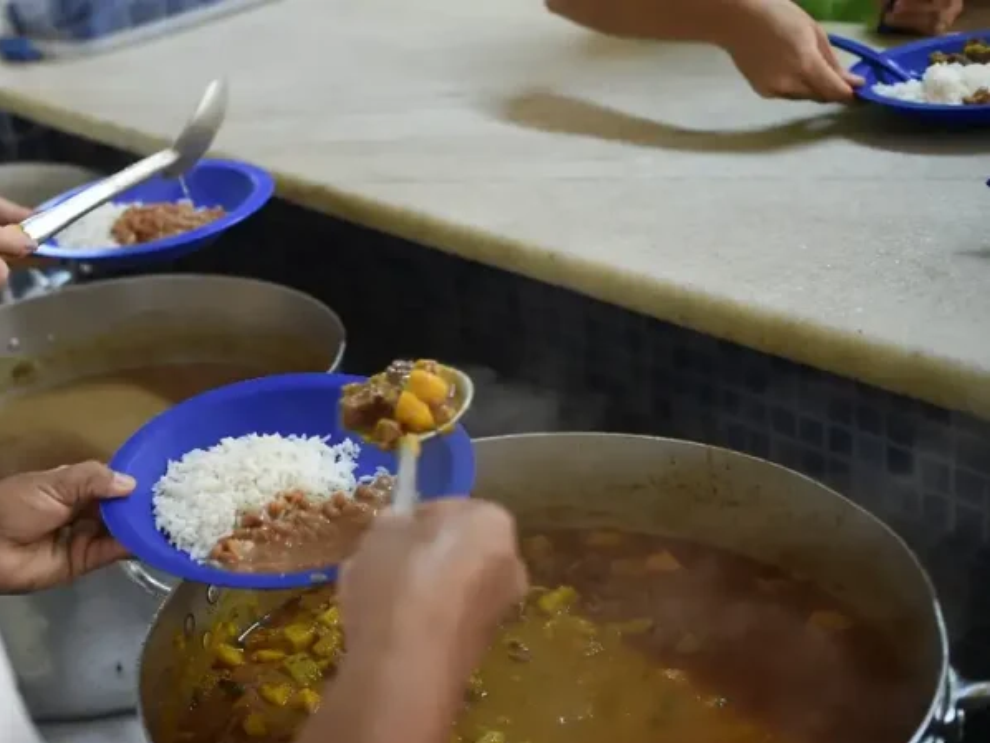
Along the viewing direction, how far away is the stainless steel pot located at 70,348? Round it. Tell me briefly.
About 1.6 m.
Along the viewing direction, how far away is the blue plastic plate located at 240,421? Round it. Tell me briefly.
About 1.3 m.
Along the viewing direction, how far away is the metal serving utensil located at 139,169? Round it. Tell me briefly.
About 1.5 m.
